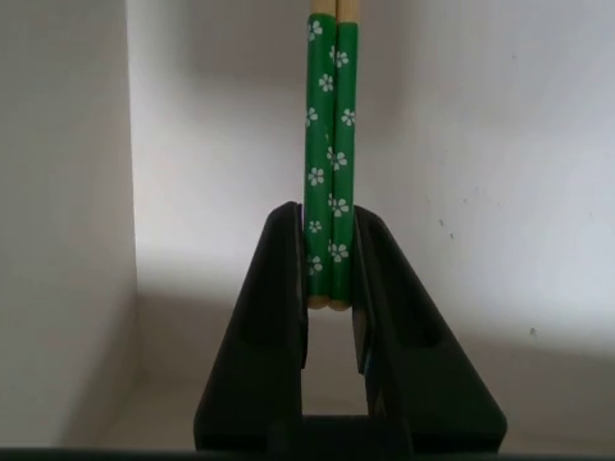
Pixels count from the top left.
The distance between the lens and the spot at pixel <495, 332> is 23 cm.
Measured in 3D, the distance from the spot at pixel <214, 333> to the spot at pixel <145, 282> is 5 cm.
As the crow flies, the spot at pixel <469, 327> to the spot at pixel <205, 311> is 14 cm.
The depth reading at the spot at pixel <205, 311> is 23 cm.
